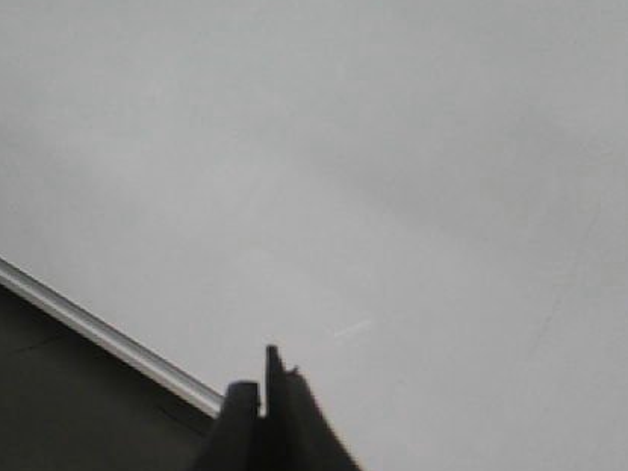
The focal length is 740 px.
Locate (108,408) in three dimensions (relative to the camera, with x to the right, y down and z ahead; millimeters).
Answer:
(-330, 277, 1179)

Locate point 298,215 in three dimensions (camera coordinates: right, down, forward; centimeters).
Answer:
(-0.9, -1.1, 41.8)

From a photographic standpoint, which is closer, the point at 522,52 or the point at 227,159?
the point at 522,52

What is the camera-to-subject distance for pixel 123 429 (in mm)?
1165

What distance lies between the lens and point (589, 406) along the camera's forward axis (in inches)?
15.52

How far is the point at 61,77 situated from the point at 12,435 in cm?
86.4

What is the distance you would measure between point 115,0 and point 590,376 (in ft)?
1.064

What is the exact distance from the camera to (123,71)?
1.407 ft

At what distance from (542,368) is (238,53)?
23.0 cm

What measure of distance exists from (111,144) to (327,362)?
18.5 centimetres

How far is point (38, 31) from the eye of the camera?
440 mm

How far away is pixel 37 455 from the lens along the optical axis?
1.128 meters

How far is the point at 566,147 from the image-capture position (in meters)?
0.360

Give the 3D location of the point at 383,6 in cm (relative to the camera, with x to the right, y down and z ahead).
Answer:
(3.4, -11.1, 36.8)

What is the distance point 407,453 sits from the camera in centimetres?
44.1

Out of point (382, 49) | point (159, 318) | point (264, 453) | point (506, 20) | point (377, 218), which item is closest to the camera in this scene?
point (264, 453)

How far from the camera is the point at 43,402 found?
1.170 meters

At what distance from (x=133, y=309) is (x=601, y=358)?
0.905 ft

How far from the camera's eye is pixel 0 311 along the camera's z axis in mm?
1237

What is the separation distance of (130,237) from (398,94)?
192 millimetres

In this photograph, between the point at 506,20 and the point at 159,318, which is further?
the point at 159,318

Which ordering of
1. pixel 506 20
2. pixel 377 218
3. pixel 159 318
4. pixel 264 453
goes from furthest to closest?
pixel 159 318
pixel 377 218
pixel 506 20
pixel 264 453

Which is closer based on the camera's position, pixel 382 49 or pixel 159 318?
pixel 382 49
